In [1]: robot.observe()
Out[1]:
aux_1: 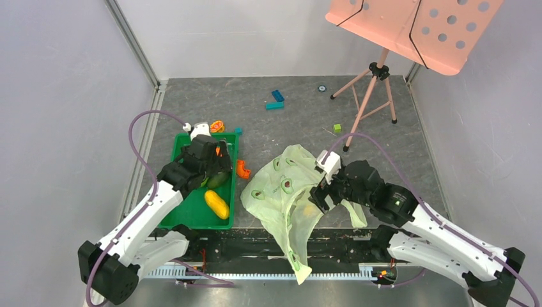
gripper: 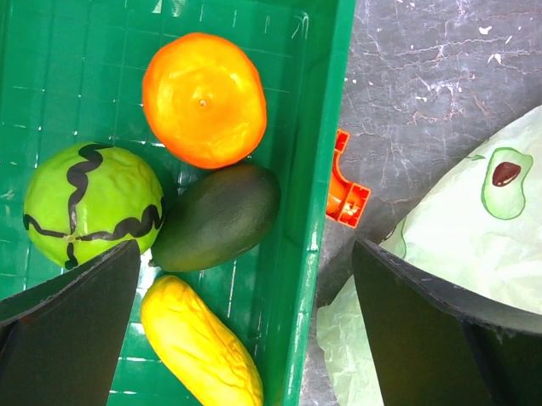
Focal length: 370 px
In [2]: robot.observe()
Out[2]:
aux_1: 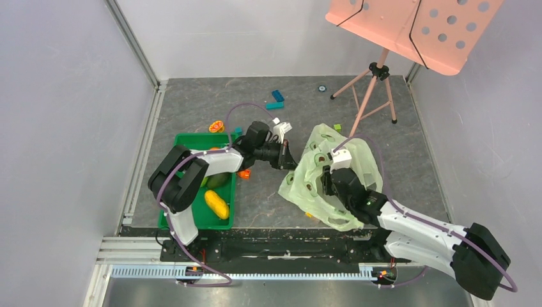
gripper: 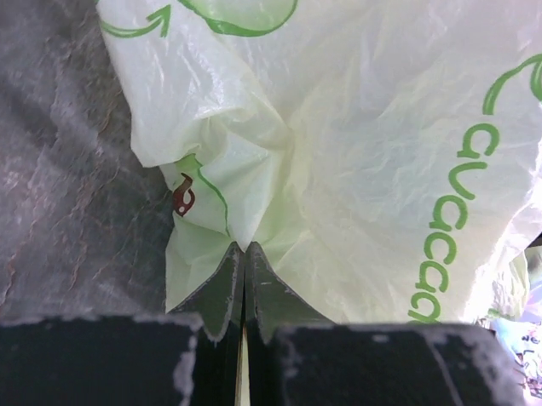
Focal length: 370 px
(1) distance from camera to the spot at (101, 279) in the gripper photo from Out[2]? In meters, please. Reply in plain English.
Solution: Roughly 0.176 m.
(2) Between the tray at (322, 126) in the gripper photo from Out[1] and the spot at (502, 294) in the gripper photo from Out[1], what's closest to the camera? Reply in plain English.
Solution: The tray at (322, 126) in the gripper photo from Out[1] is nearer.
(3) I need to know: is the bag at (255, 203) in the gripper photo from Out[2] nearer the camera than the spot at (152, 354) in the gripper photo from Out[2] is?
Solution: Nope
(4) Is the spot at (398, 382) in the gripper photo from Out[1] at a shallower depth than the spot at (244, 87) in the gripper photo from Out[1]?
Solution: Yep
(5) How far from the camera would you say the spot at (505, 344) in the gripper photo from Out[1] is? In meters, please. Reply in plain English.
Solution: The spot at (505, 344) in the gripper photo from Out[1] sits about 0.063 m away.
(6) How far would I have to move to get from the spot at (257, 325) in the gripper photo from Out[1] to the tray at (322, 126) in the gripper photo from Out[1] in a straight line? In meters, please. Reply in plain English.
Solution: ~0.161 m
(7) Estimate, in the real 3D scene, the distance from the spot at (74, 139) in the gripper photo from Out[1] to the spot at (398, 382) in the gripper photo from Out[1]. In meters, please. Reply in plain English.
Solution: Just about 0.257 m.
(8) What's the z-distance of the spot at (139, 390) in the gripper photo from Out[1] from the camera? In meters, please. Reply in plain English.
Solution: The camera is 0.280 m from the spot at (139, 390) in the gripper photo from Out[1].
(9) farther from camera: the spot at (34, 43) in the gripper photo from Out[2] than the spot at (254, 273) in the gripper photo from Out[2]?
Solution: Yep
